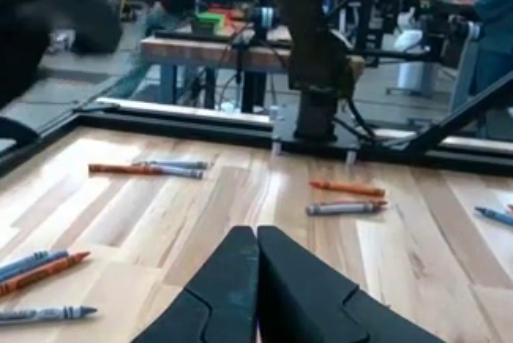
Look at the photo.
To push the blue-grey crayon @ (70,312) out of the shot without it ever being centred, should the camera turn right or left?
right
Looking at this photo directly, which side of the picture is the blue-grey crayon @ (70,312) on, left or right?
left
